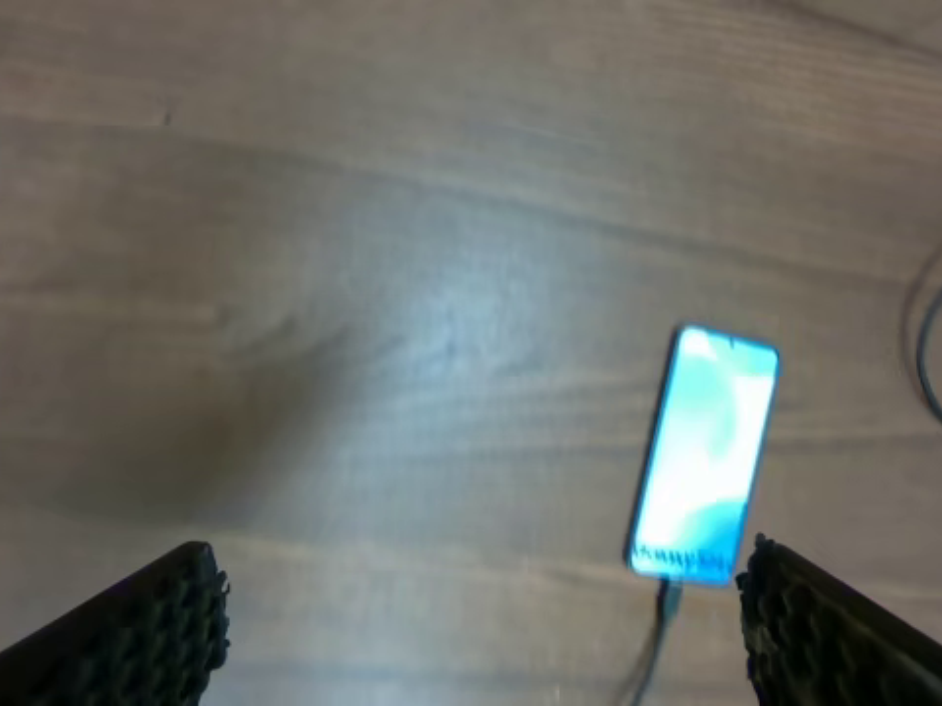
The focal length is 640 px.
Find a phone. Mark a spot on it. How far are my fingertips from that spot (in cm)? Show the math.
Where the fingertips would meet: pixel (459, 579), depth ≈ 9.5 cm
Phone: pixel (707, 455), depth ≈ 40.4 cm
Forward = object depth - fingertip depth = 40.4 - 9.5 = 30.9 cm
Right of the fingertips ≈ 15.4 cm
Down from the fingertips ≈ 3.1 cm
Total distance = sqrt(forward^2 + right^2 + down^2) = sqrt(30.9^2 + 15.4^2 + 3.1^2) = 34.7 cm
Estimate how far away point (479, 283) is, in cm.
37.3
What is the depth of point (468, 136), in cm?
36.8
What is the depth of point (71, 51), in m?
0.320
